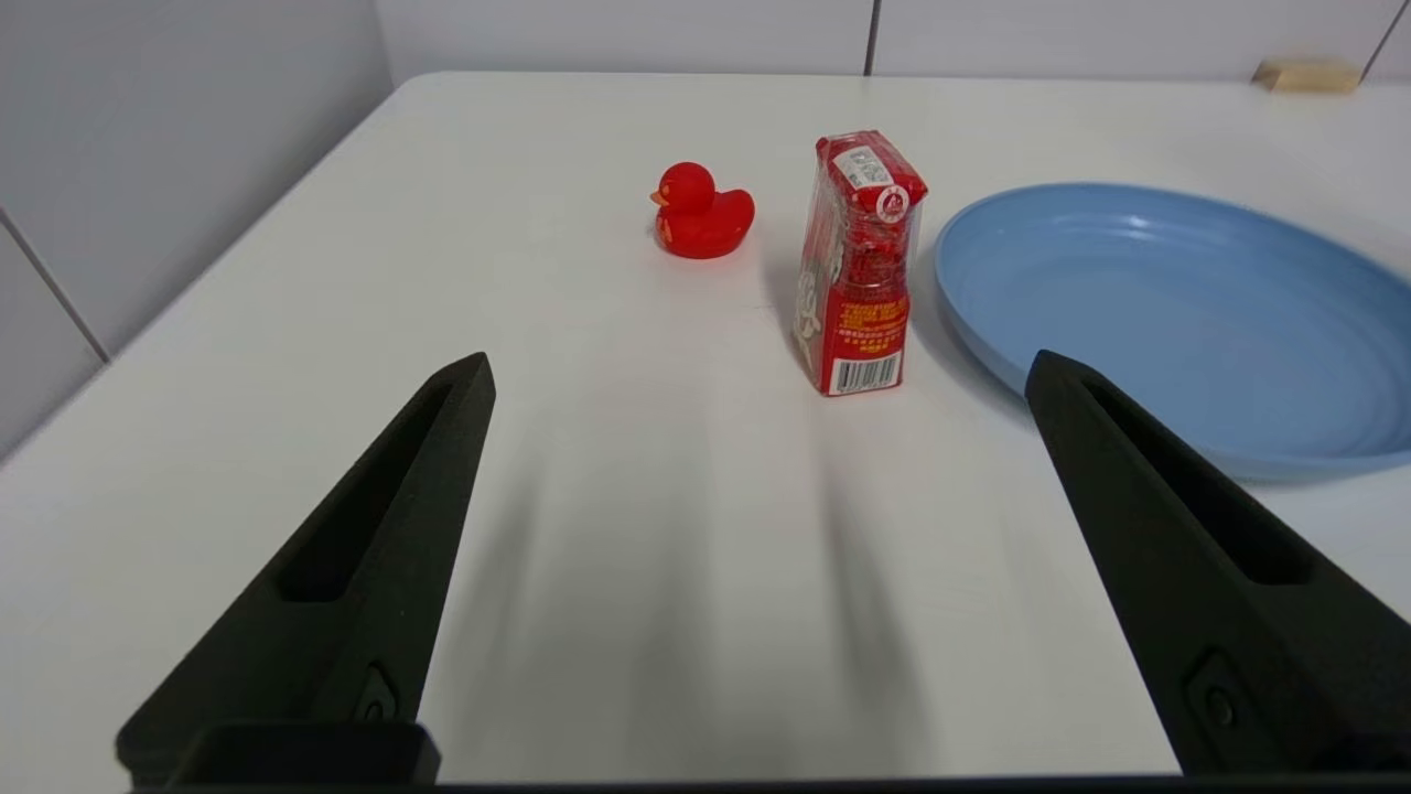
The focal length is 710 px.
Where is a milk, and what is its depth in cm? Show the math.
Pixel: (859, 266)
Opposite edges: (841, 394), (876, 130)
Size in pixels = √((876 - 841)² + (394 - 130)²) = 266 px
Physical size ≈ 9.9 cm
Distance from the camera = focal length × physical size / size in pixels = 710 × 9.9 / 266 = 26.4 cm
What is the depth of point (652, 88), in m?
0.550
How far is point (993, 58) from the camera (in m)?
0.570
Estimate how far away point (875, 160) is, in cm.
24.2
